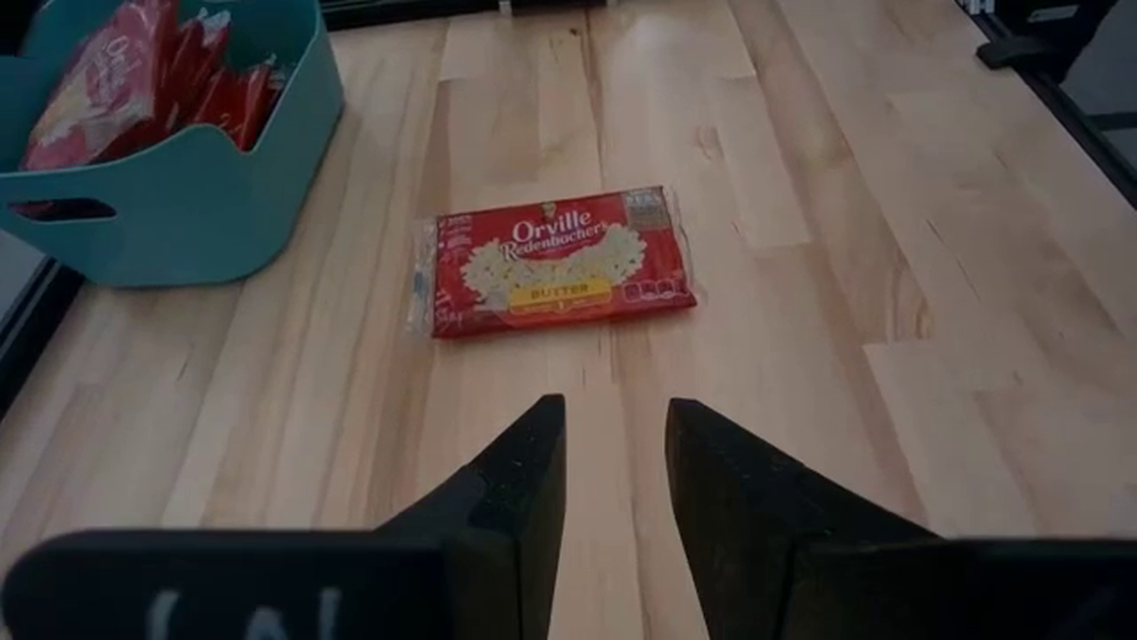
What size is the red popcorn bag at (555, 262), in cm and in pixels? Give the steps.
Real size ≈ 17.4 cm
Edges: (414, 283), (680, 245)
Size in the image = √((680 − 414)² + (283 − 245)²) = 269 px
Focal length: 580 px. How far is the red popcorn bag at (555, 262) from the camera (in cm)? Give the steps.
Depth = focal length × real size / size in the image = 580 × 17.4 / 269 = 37.5 cm
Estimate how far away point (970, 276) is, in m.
0.34
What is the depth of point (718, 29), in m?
0.53
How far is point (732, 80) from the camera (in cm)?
47.7
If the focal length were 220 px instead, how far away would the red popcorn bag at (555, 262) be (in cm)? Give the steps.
Depth = focal length × real size / size in the image = 220 × 17.4 / 269 = 14.2 cm
